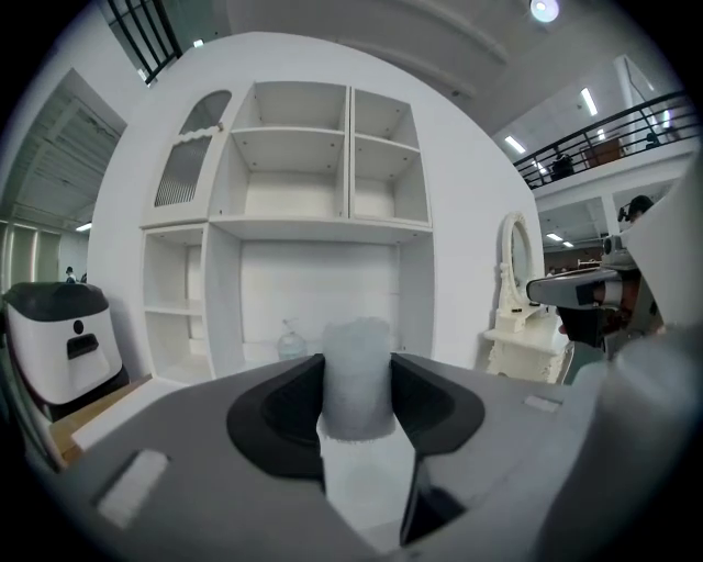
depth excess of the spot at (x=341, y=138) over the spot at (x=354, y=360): 38cm
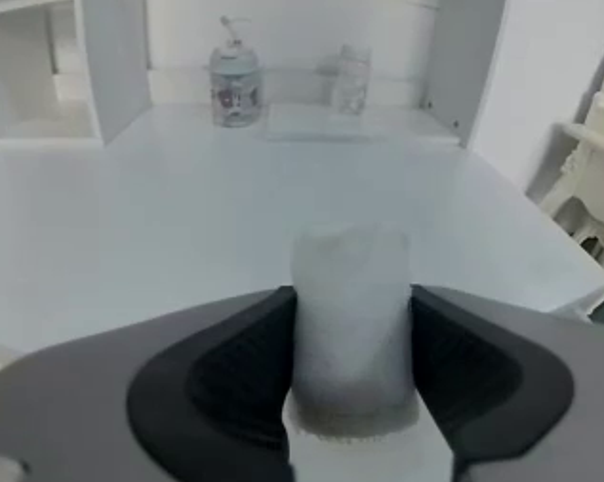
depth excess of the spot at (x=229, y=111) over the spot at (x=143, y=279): 22cm
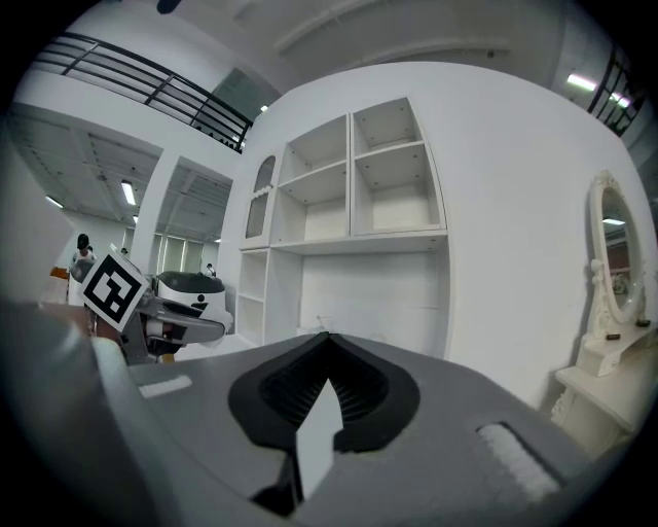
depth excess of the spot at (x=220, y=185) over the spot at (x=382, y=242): 151cm
